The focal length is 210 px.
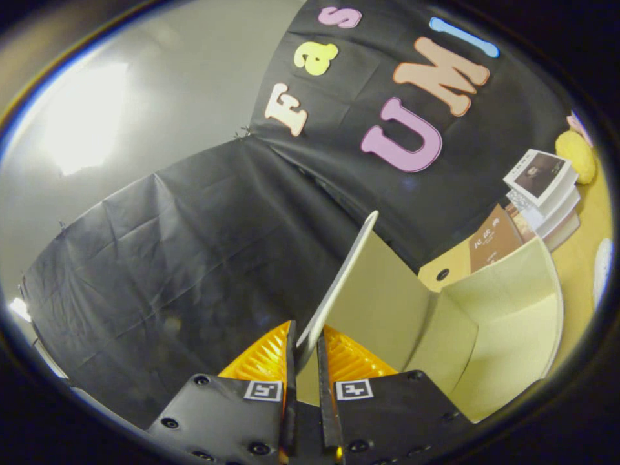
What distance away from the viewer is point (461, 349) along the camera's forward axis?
0.228 metres

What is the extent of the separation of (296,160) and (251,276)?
2.900ft

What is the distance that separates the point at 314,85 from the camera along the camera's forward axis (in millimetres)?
889

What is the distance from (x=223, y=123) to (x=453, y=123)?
153.7 cm

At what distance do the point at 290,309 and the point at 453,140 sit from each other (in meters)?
1.039

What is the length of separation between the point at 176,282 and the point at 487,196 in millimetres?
1329

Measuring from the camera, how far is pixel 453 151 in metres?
0.677

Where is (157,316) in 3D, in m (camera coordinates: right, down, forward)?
(-0.558, 0.345, 0.563)

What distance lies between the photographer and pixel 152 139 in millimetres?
1135

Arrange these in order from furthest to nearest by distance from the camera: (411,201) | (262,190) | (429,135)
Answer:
(262,190) → (411,201) → (429,135)

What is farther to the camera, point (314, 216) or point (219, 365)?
point (314, 216)

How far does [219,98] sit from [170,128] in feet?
1.475

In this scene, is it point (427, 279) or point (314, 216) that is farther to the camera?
point (314, 216)

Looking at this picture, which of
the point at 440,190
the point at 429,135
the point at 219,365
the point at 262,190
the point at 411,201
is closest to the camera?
the point at 219,365

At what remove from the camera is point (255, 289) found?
2.526 ft

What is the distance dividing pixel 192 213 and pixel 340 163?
2.671 ft

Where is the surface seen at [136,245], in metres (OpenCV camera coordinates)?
(-0.738, 0.055, 0.678)

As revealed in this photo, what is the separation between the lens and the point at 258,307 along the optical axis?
731mm

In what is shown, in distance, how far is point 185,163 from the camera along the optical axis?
1.028 metres

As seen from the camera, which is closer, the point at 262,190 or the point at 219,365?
the point at 219,365

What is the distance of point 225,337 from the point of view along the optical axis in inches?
24.26

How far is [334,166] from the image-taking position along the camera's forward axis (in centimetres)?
114.0

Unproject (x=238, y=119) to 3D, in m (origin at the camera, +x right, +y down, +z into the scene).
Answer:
(-0.556, -1.024, 1.379)
